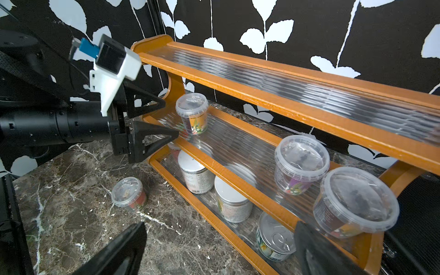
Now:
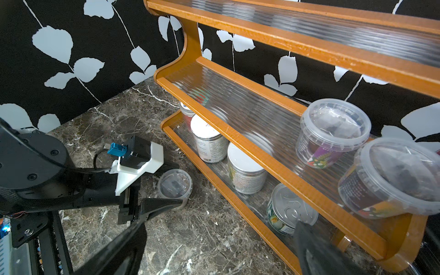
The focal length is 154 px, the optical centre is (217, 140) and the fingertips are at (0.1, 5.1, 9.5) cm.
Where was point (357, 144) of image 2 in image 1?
[321, 174]
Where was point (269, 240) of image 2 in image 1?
[261, 268]
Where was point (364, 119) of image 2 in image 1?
[324, 152]
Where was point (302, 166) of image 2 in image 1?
[281, 194]
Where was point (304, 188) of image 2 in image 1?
[285, 215]
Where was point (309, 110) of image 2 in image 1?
[280, 145]
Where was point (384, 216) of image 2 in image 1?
[351, 235]
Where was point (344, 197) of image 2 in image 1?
[318, 220]
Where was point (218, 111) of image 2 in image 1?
[203, 145]
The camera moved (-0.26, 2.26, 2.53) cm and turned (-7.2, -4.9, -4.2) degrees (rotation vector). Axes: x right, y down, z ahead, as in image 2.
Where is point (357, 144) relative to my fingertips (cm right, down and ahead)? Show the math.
Match in image 1: (321, 174)
Lens distortion: small
Corrected for the turn = (321, 174) rotated by (7.2, 4.9, 4.2) degrees = (336, 164)
Disparity in x = 336 − 357 = -21 px
Pixels from centre = 336 − 217 = 119 px
Depth = (focal length × move right − pixels from centre × move ahead) ÷ disparity = (154 × (-0.26) − 119 × 2.53) ÷ (-21) = (-40.04 − 301.07) ÷ (-21) = -341.11 ÷ (-21) = 16.2 cm
Right of the camera = (x − centre x) × depth ÷ focal length = (357 − 217) × 16.2 ÷ 154 = 14.7 cm
Down from the camera = (y − centre y) × depth ÷ focal length = (144 − 140) × 16.2 ÷ 154 = 0.4 cm
Offset = (right, down, depth) − fingertips = (14.7, 0.4, 16.2) − (0.1, 5.1, 9.5) = (14.6, -4.7, 6.7) cm
Would the fingertips close on that exact spot? no
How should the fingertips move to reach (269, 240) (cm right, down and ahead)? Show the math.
Match in image 1: (261, 268)
Lens distortion: small
Corrected for the turn = (261, 268) rotated by (7.2, 4.9, 4.2) degrees = (263, 244)
Disparity in x = 263 − 269 = -6 px, too small to triangulate
Depth ≈ 28.2 cm
Right of the camera ≈ 9.5 cm
Down from the camera ≈ 17.0 cm
Offset = (right, down, depth) − fingertips = (9.5, 17.0, 28.2) − (0.1, 5.1, 9.5) = (9.4, 11.9, 18.7) cm
Would the fingertips close on that exact spot? no
